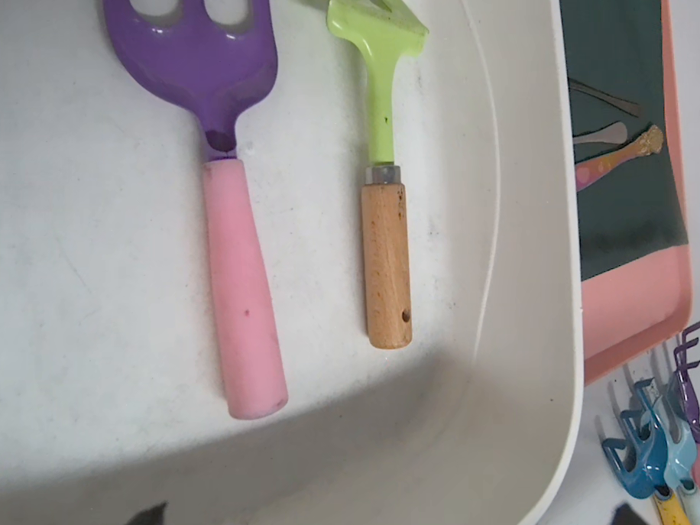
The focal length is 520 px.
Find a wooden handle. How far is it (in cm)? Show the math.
Pixel: (382, 199)
Endpoints: (382, 184), (390, 348)
Apparent span = √((390 - 382)² + (348 - 184)²) = 164 px
True span ≈ 7.8 cm
Depth = focal length · true span / apparent span = 520 · 7.8 / 164 = 24.7 cm
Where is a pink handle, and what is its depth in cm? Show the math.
Pixel: (254, 384)
Endpoints: (213, 293), (268, 283)
Apparent span = √((268 - 213)² + (293 - 283)²) = 56 px
True span ≈ 2.2 cm
Depth = focal length · true span / apparent span = 520 · 2.2 / 56 = 20.4 cm
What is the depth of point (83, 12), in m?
0.20
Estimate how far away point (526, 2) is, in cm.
27.0
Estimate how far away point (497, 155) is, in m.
0.29
